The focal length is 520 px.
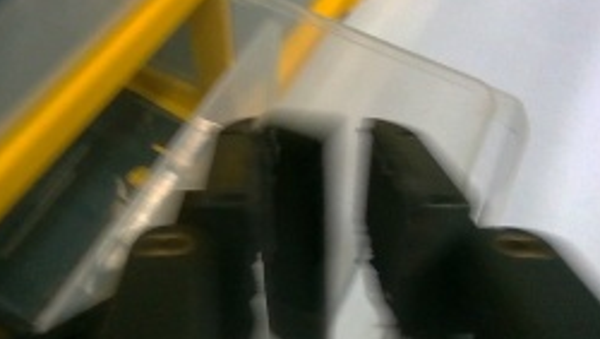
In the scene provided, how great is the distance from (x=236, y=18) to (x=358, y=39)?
0.04 metres

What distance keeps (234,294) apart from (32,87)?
65 mm

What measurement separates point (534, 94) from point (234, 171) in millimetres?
236

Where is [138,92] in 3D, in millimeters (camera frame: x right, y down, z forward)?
(-74, -35, 230)

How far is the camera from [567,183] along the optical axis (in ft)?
0.82

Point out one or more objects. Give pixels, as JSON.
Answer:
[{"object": "drawer", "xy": [440, 99]}]

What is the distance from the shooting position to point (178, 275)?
0.07 metres

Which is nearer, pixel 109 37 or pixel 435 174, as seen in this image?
pixel 435 174

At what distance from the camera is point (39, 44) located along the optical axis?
104 mm

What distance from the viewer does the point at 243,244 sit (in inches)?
2.98

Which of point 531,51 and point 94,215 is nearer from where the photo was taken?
point 94,215

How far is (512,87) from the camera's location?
10.91 inches

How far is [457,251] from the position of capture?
0.247 ft

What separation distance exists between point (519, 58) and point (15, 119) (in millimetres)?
260

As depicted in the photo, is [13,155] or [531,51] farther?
[531,51]

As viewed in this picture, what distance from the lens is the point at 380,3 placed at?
30.2 cm

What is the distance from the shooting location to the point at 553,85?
0.28m

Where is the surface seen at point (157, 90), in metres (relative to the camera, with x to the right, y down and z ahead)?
(-0.064, -0.035, 0.227)
